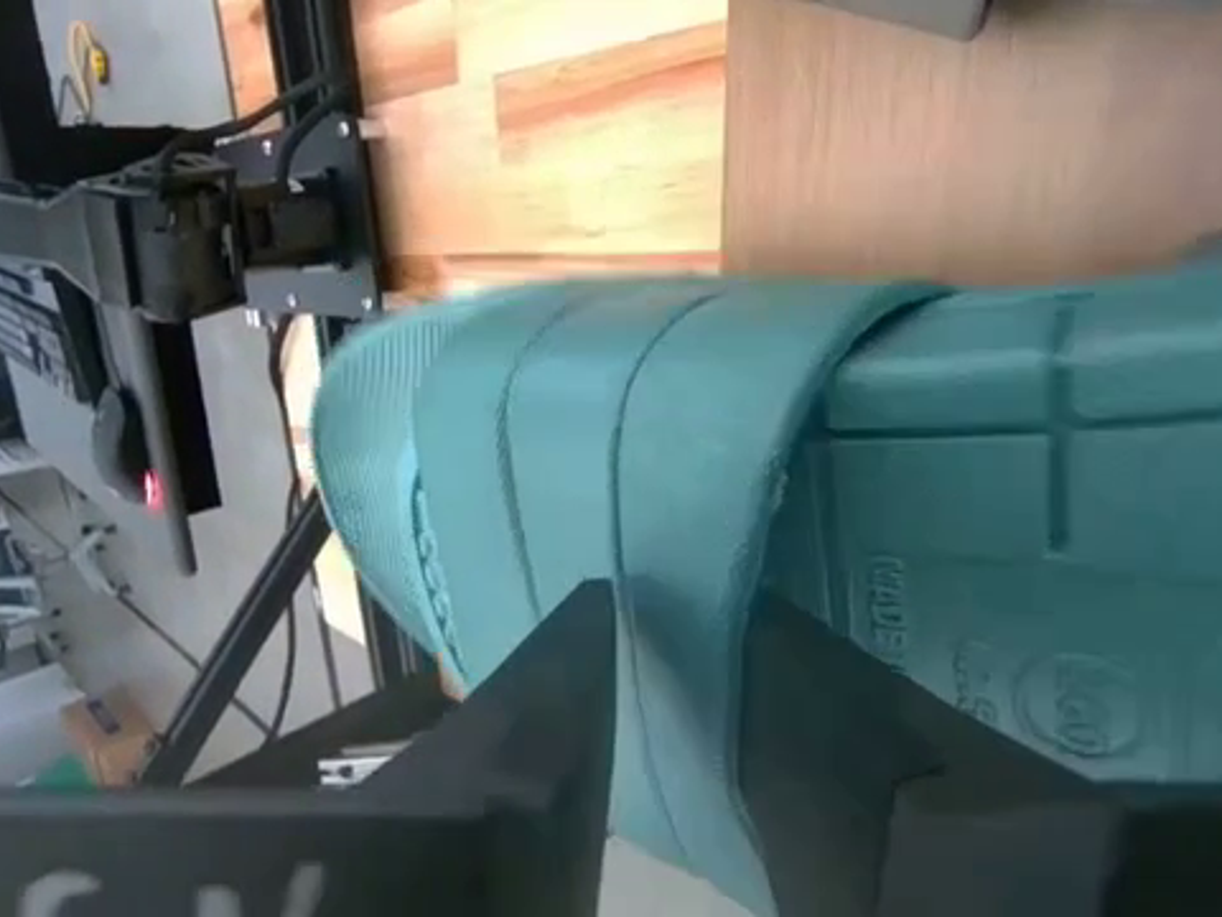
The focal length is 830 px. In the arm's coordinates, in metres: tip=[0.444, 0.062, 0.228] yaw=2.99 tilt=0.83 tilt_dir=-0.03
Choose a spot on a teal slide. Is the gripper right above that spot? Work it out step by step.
Teal slide: pixel (1073, 482)
Where the gripper would land: (683, 605)
Offset right in the picture ≈ 0.035 m
Offset up in the picture ≈ 0.024 m
Picture right, in the arm's axes = (cos(yaw), sin(yaw)) = (cos(2.99), sin(2.99)) = (-0.989, 0.151)
Picture up, in the arm's axes = (-sin(yaw), cos(yaw)) = (-0.151, -0.989)
Move = offset right * picture right + offset up * picture up = 0.035 * (-0.989, 0.151) + 0.024 * (-0.151, -0.989) = (-0.038, -0.018) m
Goal = tip + move = (0.444, 0.062) + (-0.038, -0.018) = (0.406, 0.044) m
Length of the move = sqrt((-0.038)^2 + (-0.018)^2) = 0.042 m
Lined up (within 0.02 m)? 0.042 >= 0.02, so no
